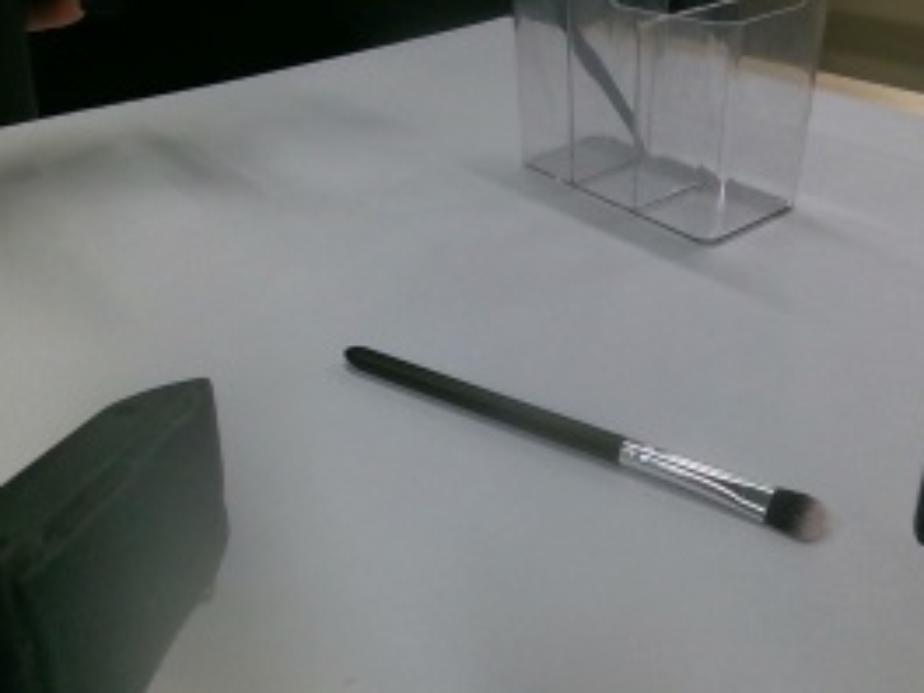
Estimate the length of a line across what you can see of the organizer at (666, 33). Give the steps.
True span ≈ 12.9 cm
Edges: (520, 88), (810, 94)
Span in pixels = sqrt((810 - 520)^2 + (94 - 88)^2) = 290 px
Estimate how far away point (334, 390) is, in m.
0.246
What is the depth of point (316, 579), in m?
0.184
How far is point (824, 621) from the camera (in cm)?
16.4
